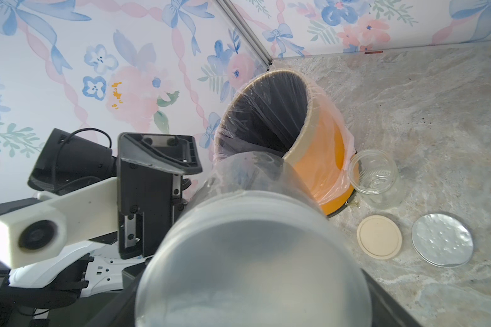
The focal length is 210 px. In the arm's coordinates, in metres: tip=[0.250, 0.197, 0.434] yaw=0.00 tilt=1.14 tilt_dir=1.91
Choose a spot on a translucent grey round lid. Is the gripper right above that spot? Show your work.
Translucent grey round lid: pixel (443, 242)
Where the gripper would land: (395, 298)
Gap right in the picture ≈ 0.098 m
Gap up in the picture ≈ 0.077 m
Picture right, in the arm's axes = (cos(yaw), sin(yaw)) = (cos(0.00), sin(0.00)) = (1.000, 0.000)
Picture up, in the arm's axes = (-sin(yaw), cos(yaw)) = (0.000, 1.000)
Move = gap right × picture right + gap up × picture up = 0.098 × (1.000, 0.000) + 0.077 × (0.000, 1.000) = (0.098, 0.077) m
New position = tip + move = (0.250, 0.197) + (0.098, 0.077) = (0.348, 0.274) m
Length of the move = √(0.098² + 0.077²) = 0.125 m
Lined up (within 0.02 m)? 0.125 ≥ 0.02, so no
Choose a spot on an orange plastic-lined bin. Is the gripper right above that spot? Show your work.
Orange plastic-lined bin: pixel (283, 119)
Where the gripper would land: (395, 298)
Gap right in the picture ≈ -0.115 m
Gap up in the picture ≈ 0.337 m
Picture right, in the arm's axes = (cos(yaw), sin(yaw)) = (cos(0.00), sin(0.00)) = (1.000, 0.000)
Picture up, in the arm's axes = (-sin(yaw), cos(yaw)) = (0.000, 1.000)
Move = gap right × picture right + gap up × picture up = -0.115 × (1.000, 0.000) + 0.337 × (0.000, 1.000) = (-0.115, 0.337) m
New position = tip + move = (0.250, 0.197) + (-0.115, 0.337) = (0.135, 0.534) m
Length of the move = √((-0.115)² + 0.337²) = 0.356 m
Lined up (within 0.02 m)? 0.356 ≥ 0.02, so no
